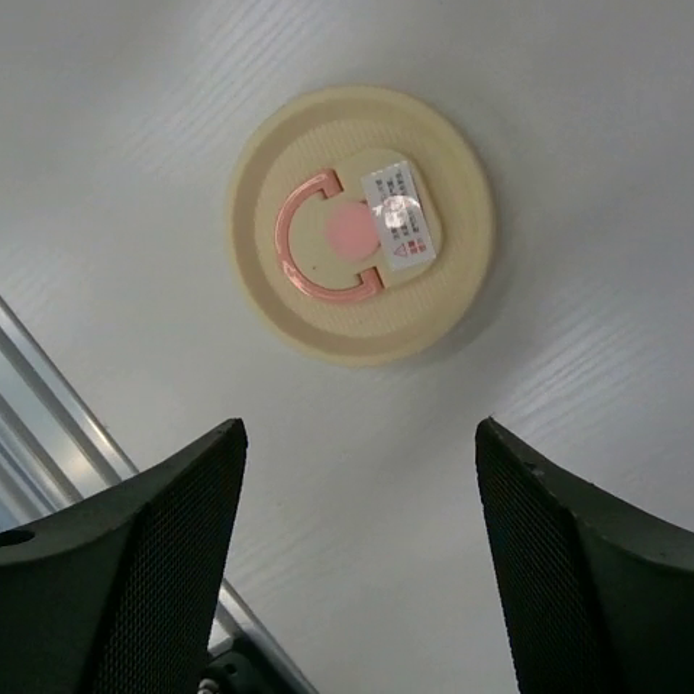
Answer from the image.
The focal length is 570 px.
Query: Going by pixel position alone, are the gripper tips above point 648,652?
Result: Yes.
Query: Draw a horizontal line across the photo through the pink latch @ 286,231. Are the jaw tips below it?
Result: Yes.
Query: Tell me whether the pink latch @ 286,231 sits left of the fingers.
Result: yes
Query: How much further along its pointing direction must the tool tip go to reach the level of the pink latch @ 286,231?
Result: About 114 millimetres, forward only.
